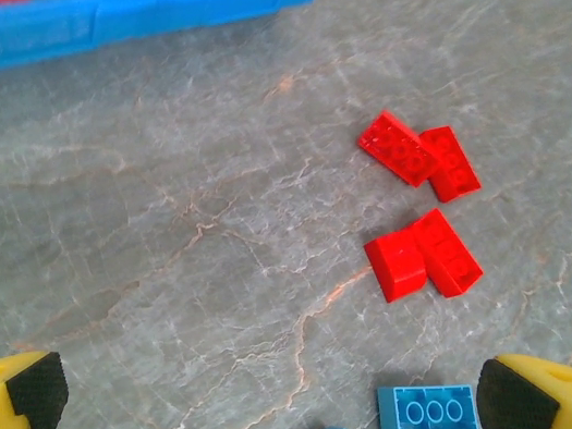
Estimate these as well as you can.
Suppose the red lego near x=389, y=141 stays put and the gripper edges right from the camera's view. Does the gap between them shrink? Yes.
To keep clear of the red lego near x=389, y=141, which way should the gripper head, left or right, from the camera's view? Left.
